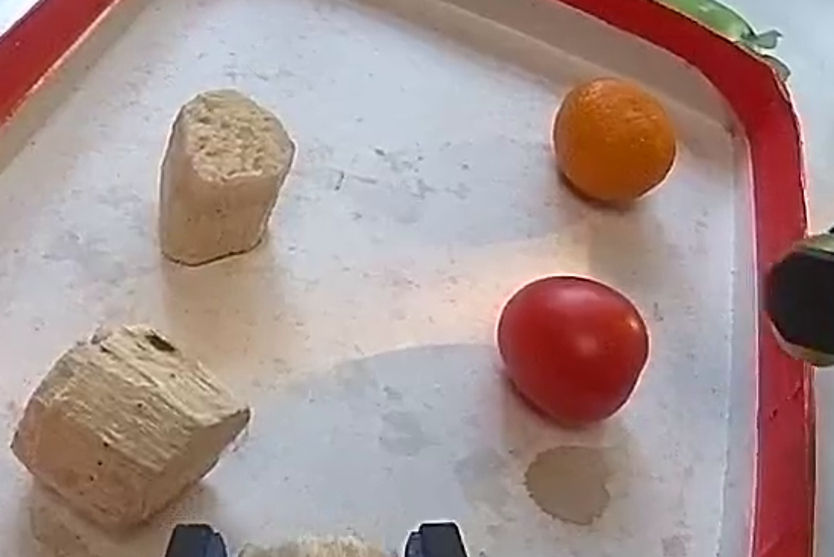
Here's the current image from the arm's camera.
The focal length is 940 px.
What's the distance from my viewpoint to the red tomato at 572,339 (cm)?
19.3 centimetres
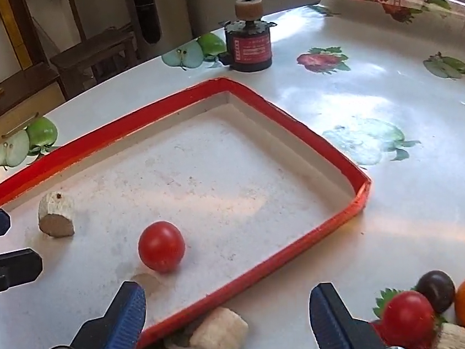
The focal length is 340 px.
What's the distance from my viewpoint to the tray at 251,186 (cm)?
27.0 centimetres
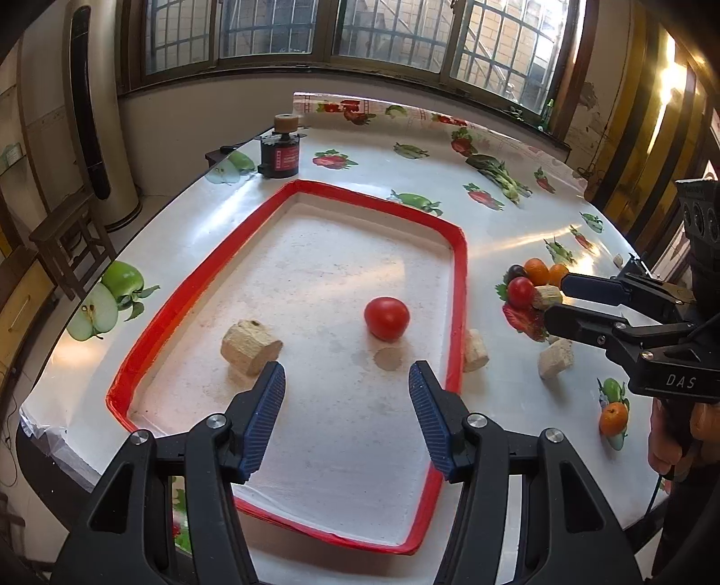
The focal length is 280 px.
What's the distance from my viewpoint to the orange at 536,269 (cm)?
26.5 centimetres
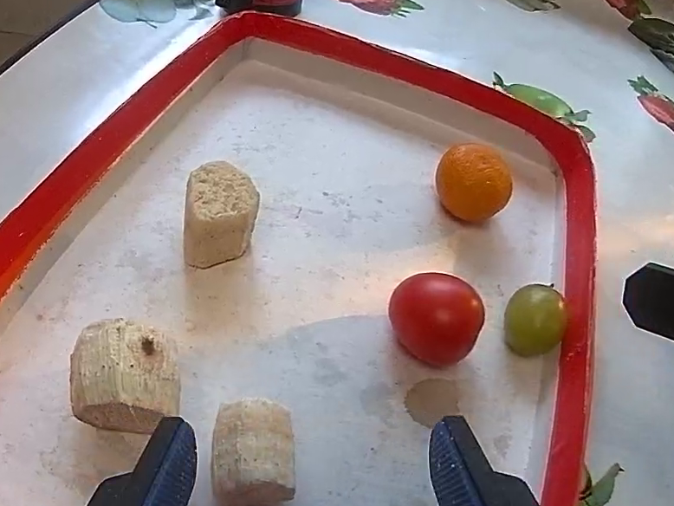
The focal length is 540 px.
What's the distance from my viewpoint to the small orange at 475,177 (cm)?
21.6 centimetres
